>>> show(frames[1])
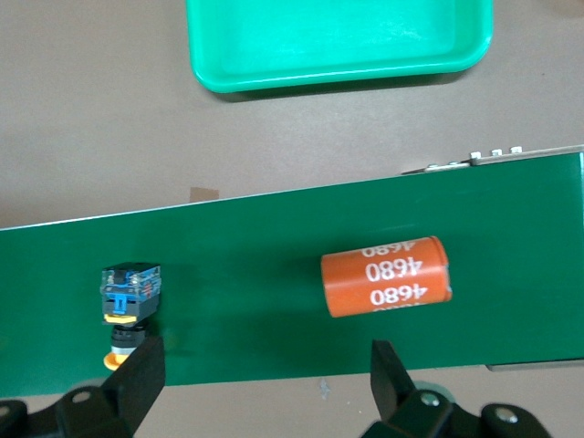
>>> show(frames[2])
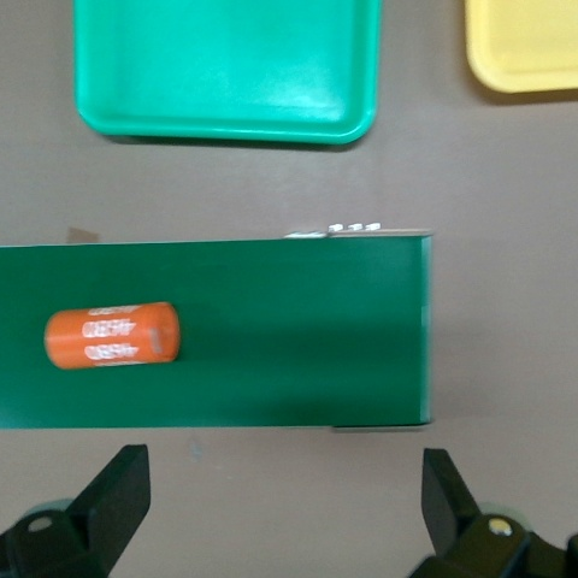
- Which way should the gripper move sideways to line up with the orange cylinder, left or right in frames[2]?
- left
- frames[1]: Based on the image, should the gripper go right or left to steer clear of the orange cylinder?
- left
